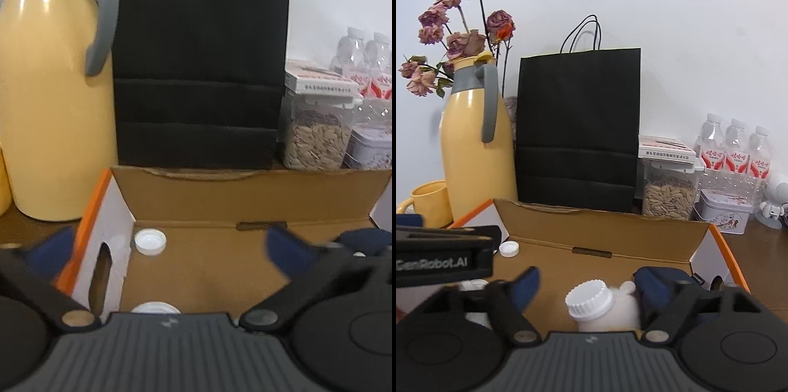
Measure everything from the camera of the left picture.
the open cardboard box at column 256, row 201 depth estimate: 31.2cm.
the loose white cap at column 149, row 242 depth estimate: 28.8cm.
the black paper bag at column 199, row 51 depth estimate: 39.8cm.
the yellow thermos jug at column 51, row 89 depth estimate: 27.4cm.
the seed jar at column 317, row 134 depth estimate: 41.5cm.
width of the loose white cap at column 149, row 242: 3.1cm.
